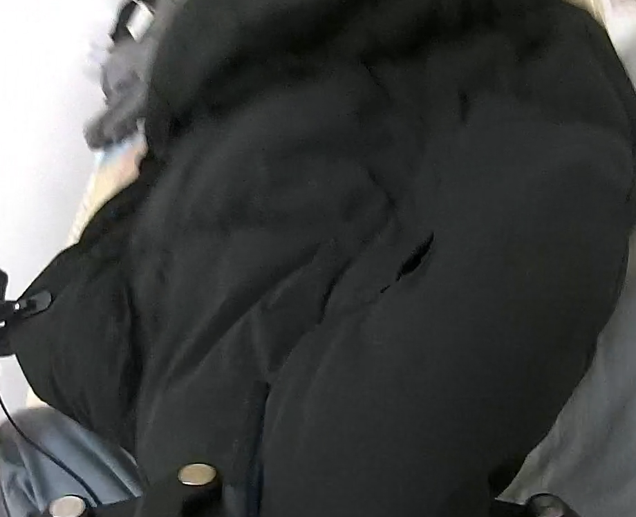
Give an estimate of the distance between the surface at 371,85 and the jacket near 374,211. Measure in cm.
Going straight from the surface at 371,85 to the jacket near 374,211 covers 10.0 centimeters.
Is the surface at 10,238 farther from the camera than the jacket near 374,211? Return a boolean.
True
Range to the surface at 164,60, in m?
In camera coordinates, the surface at 164,60 has a depth of 0.387 meters.
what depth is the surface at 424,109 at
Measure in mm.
The distance from the camera to the surface at 424,109 is 231 millimeters.
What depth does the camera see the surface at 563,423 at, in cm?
Seen from the camera, the surface at 563,423 lies at a depth of 14.5 centimeters.
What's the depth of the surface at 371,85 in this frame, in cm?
Looking through the camera, the surface at 371,85 is about 25.5 centimeters away.
